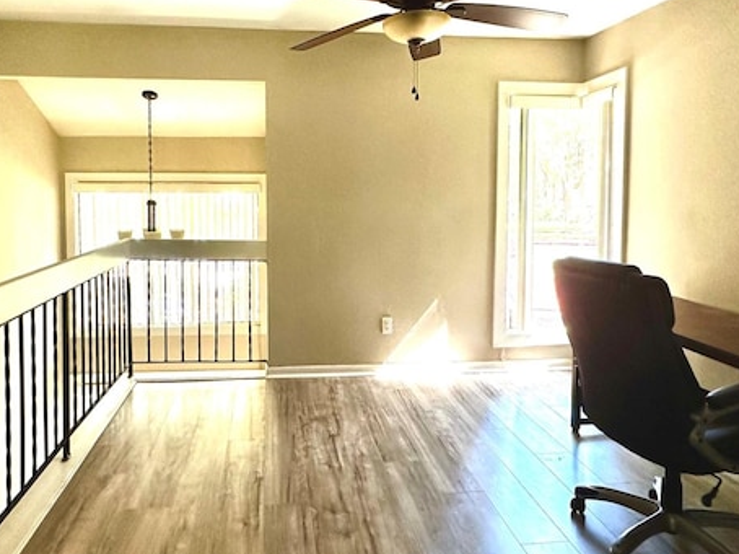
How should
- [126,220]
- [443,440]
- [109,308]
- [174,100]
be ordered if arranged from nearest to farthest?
[443,440] < [109,308] < [174,100] < [126,220]

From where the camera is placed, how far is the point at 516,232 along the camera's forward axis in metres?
4.72

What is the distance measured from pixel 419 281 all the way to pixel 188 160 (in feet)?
8.99

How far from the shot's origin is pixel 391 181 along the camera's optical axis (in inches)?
177

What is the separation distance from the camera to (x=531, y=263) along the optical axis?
476 cm

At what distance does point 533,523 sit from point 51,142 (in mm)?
5058

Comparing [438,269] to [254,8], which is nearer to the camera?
[254,8]

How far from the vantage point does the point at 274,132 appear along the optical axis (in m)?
4.33

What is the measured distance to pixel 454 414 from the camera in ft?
12.3

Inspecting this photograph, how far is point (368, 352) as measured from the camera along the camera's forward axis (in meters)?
4.59

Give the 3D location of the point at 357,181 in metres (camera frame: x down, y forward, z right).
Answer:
(-0.67, 4.47, -0.09)

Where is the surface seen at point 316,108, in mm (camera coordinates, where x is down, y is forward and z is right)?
(-1160, 4367, -366)

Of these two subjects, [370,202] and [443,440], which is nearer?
[443,440]

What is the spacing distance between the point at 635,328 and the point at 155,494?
1995 mm

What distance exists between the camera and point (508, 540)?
2.36m

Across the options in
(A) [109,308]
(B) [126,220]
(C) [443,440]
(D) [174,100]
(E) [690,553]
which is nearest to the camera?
(E) [690,553]

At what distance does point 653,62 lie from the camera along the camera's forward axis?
3.85m

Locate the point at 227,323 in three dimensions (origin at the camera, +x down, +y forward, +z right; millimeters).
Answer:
(488, 6699, -1507)

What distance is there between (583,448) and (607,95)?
2.44 meters

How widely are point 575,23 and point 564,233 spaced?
1.45 m

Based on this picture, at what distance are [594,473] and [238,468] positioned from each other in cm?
163

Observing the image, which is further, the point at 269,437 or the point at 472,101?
the point at 472,101

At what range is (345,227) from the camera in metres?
4.48
